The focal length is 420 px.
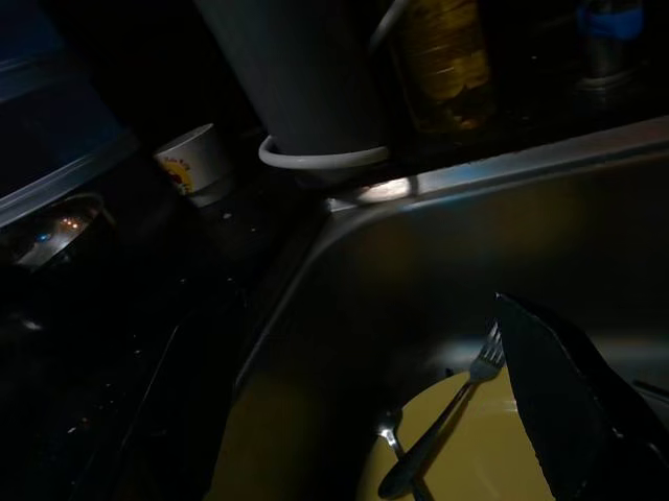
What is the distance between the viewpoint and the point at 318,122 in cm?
37.9

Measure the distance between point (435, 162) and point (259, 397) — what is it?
25.1cm

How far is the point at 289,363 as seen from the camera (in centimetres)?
31.9

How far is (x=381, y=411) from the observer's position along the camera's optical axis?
372 millimetres

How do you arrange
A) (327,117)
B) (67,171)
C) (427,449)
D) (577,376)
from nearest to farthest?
1. (577,376)
2. (427,449)
3. (327,117)
4. (67,171)

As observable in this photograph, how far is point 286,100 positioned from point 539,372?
0.336 m

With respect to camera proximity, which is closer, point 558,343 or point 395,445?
point 558,343

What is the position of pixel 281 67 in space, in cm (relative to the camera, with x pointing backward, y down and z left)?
(-35.5, -14.6, 4.4)

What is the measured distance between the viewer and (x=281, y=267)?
358 mm

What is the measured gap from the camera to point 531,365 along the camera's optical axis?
89mm

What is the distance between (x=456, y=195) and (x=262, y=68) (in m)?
0.202

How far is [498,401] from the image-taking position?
0.331m

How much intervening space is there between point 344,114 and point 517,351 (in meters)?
0.318

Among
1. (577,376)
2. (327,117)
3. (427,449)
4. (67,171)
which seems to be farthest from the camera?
(67,171)

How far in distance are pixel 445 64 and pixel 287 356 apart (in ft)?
0.952

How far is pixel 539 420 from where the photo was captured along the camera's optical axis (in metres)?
0.085

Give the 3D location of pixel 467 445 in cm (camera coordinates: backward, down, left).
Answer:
(-31.5, 15.6, -10.2)

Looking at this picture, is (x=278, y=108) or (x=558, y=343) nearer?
(x=558, y=343)

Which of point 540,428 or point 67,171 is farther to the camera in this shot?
point 67,171

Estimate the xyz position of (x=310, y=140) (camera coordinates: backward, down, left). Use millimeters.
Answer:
(-389, -93, 21)

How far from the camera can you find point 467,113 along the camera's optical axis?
1.294 feet

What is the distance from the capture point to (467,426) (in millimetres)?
325

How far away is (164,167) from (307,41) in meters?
0.257
